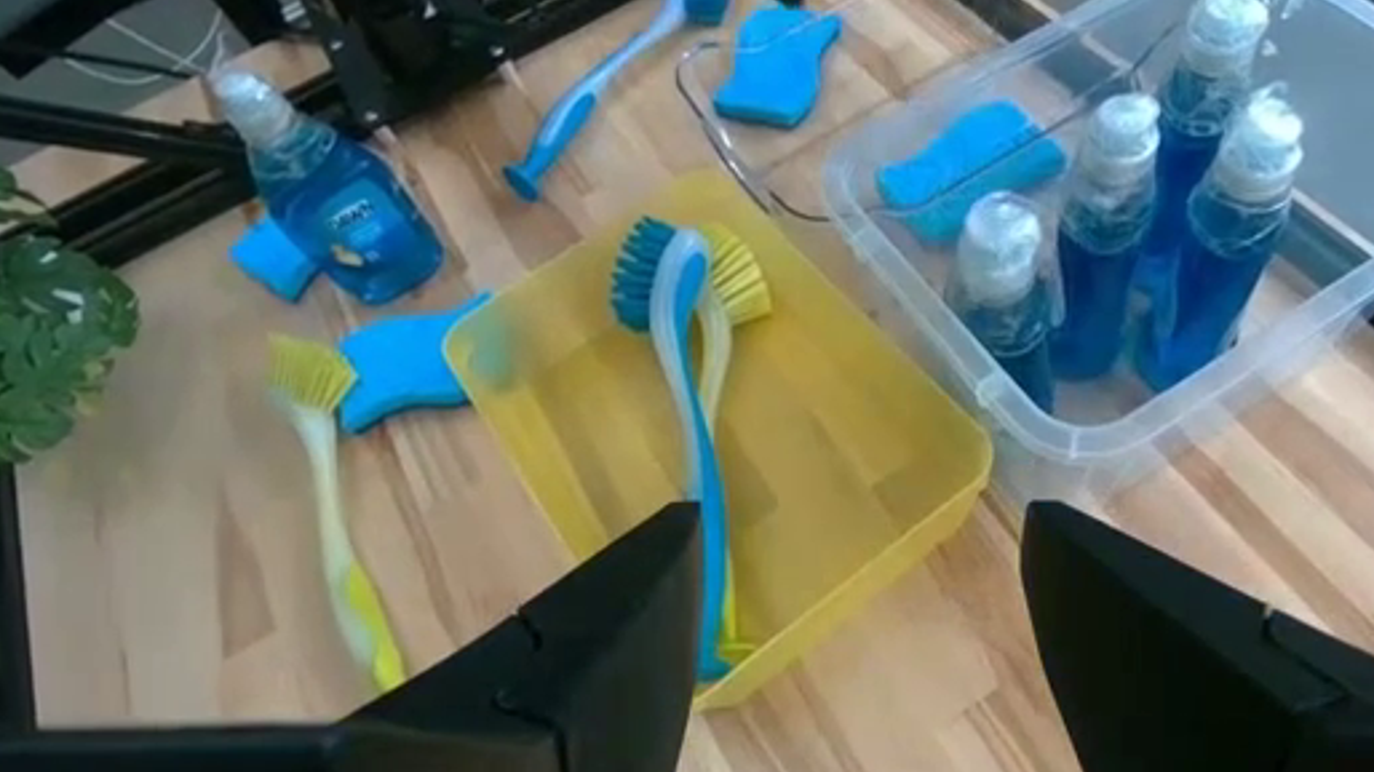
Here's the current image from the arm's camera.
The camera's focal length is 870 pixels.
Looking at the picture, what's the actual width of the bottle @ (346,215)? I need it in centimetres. 6.8 centimetres
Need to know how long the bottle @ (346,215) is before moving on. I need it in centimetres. 16.6 centimetres
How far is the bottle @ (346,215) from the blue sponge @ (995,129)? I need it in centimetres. 40.5 centimetres
